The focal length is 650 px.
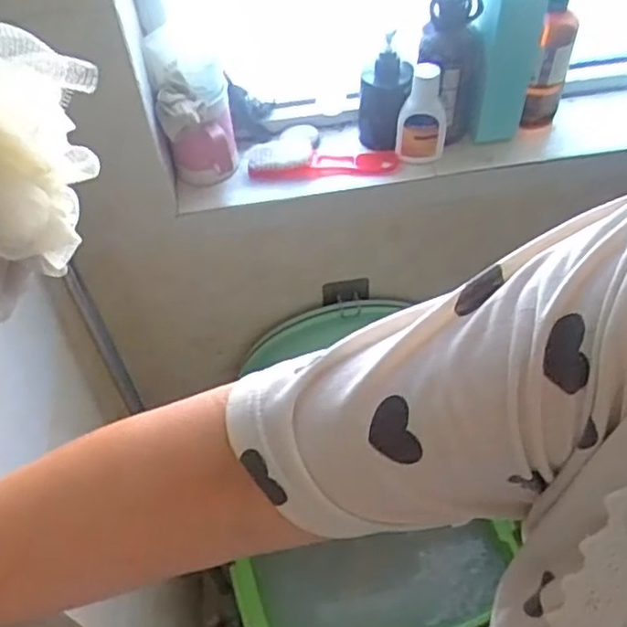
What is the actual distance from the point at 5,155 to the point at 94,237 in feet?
1.514

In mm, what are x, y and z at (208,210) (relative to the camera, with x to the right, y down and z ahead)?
(-137, -135, 856)

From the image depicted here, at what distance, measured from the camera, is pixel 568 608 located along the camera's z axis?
269 millimetres

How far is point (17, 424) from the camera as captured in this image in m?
0.628

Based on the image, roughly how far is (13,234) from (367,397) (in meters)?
0.266

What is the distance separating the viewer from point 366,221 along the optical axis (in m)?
0.891

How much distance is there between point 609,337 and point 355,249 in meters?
0.717

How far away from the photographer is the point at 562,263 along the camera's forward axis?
0.251 meters

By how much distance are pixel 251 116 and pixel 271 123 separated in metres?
0.033

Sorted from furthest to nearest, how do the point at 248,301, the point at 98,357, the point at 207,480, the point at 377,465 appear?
the point at 248,301, the point at 98,357, the point at 207,480, the point at 377,465

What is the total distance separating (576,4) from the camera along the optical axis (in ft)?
2.542

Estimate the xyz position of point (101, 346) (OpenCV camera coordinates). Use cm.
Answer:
(-28.2, 4.5, 87.3)

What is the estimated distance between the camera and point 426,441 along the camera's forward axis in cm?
26.1

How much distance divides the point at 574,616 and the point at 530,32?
28.14 inches

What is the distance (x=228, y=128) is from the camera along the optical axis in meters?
0.854

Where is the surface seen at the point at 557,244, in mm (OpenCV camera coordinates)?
(99, -28, 267)

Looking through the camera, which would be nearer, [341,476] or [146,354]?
[341,476]

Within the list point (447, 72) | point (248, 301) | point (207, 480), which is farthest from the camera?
point (248, 301)

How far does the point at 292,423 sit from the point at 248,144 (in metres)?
0.751

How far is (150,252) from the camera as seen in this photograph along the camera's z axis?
0.881m

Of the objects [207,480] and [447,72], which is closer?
[207,480]

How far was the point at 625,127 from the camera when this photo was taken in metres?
0.908
